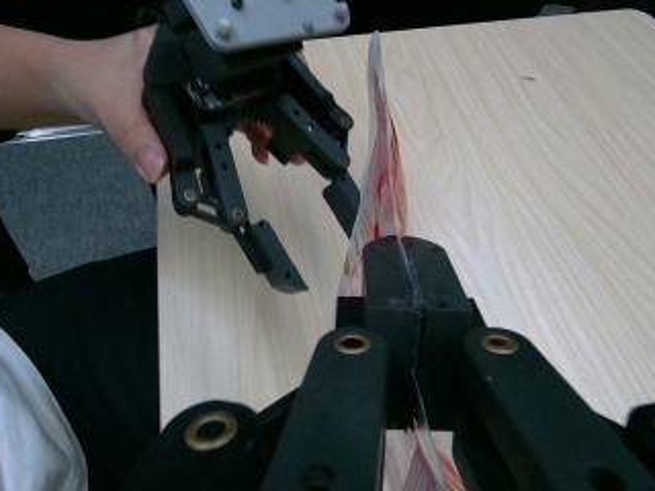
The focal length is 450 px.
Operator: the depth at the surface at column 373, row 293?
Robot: Estimated at 0.083m.
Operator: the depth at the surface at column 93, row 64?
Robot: Estimated at 0.240m.
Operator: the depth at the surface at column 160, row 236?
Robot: Estimated at 0.351m.
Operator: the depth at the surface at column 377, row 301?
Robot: Estimated at 0.081m.
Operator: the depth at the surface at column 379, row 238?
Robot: Estimated at 0.119m.
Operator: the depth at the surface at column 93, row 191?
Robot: Estimated at 1.156m.
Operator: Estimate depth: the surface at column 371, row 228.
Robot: Close to 0.126m.
